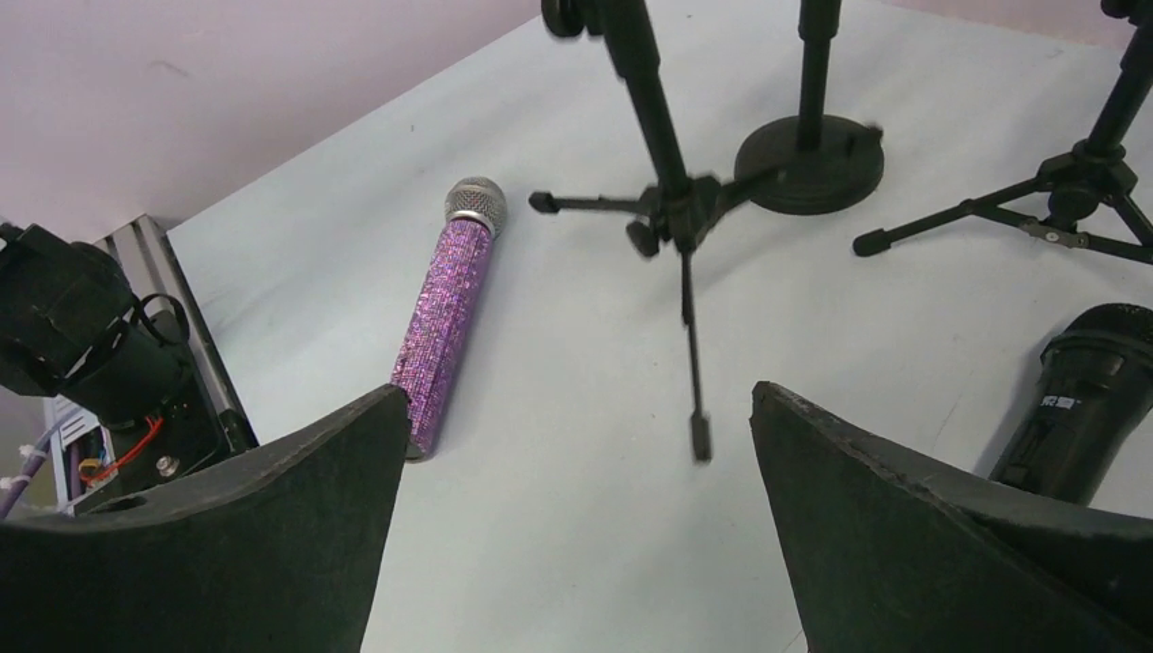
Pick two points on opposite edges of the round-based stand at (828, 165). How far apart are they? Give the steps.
Actual span ≈ 10.6 cm
Edges: (736, 165), (883, 165)
Span in the image = 883 - 736 = 147 px
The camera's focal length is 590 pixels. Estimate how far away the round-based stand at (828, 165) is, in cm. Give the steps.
Depth = focal length · actual span / span in the image = 590 · 10.6 / 147 = 42.5 cm
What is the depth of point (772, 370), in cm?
35.7
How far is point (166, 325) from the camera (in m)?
0.50
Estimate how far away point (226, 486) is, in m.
0.08
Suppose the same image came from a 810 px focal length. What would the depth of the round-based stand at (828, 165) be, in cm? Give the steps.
Depth = focal length · actual span / span in the image = 810 · 10.6 / 147 = 58.4 cm
